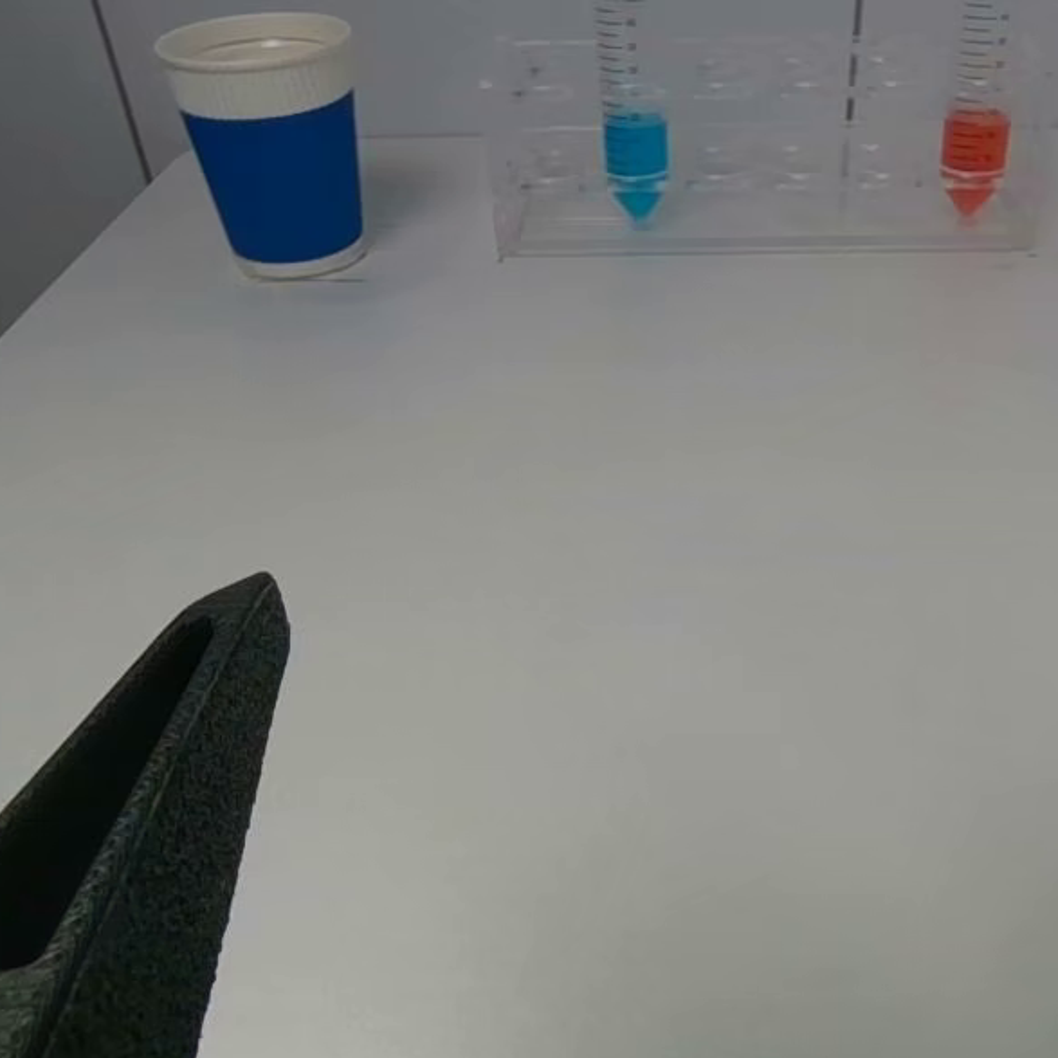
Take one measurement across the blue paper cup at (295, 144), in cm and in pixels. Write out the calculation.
Physical span ≈ 6.5 cm
Endpoints: (196, 151), (355, 141)
Apparent span = √((355 − 196)² + (151 − 141)²) = 159 px
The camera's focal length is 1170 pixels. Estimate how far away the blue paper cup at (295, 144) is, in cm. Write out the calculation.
Distance from the camera = focal length × physical span / apparent span = 1170 × 6.5 / 159 = 47.8 cm
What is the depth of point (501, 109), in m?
0.591
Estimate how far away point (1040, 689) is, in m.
0.307
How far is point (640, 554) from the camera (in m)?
0.355
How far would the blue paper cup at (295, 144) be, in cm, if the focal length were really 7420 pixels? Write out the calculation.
Distance from the camera = focal length × physical span / apparent span = 7420 × 6.5 / 159 = 303.3 cm
